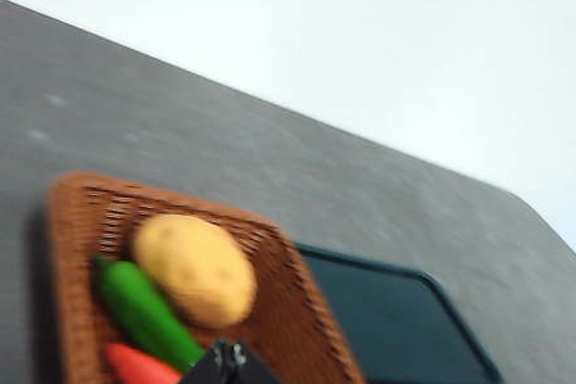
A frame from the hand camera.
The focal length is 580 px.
If the items were numbered upward starting from the bottom of the picture, which of the tan potato seen at x=195, y=270 or the orange-red carrot seen at x=144, y=376 gets the larger number?
the tan potato
Which side of the frame should the arm head for if it wants to touch the brown wicker basket seen at x=72, y=320: right or left?
left
